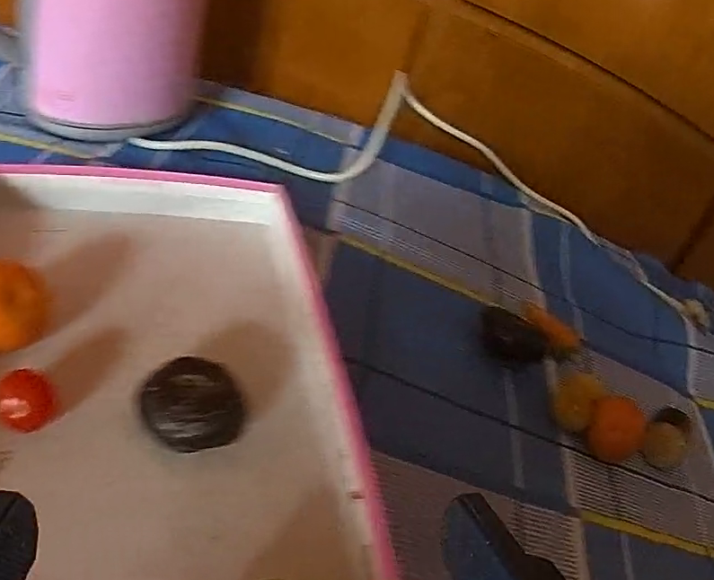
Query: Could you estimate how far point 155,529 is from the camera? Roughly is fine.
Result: 18 centimetres
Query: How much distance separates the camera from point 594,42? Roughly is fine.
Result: 48 centimetres
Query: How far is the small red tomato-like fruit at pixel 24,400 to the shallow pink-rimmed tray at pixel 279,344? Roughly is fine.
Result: 13 centimetres
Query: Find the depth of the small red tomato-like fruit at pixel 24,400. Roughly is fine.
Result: 18 centimetres
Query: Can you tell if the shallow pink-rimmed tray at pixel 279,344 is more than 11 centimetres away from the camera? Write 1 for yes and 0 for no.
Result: 1
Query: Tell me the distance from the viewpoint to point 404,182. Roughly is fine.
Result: 48 centimetres
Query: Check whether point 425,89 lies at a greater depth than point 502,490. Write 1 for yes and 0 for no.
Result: 1
